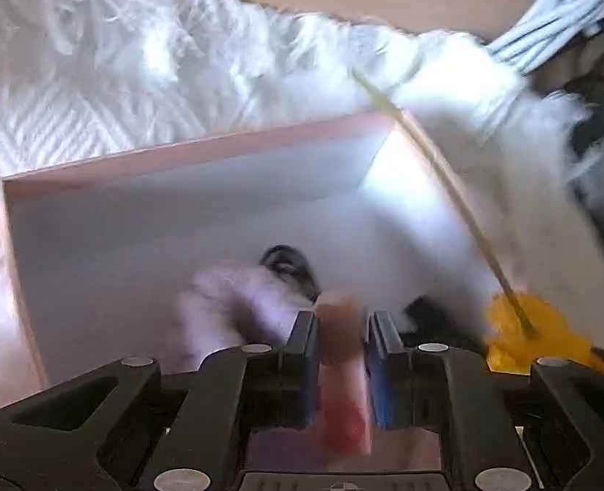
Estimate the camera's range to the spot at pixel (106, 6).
approximately 8.8 in

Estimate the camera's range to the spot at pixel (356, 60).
approximately 12.0 in

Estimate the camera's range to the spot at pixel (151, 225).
approximately 9.5 in

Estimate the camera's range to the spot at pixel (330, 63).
approximately 11.8 in

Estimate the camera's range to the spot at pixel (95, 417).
approximately 3.0 in

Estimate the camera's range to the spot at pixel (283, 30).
approximately 10.9 in

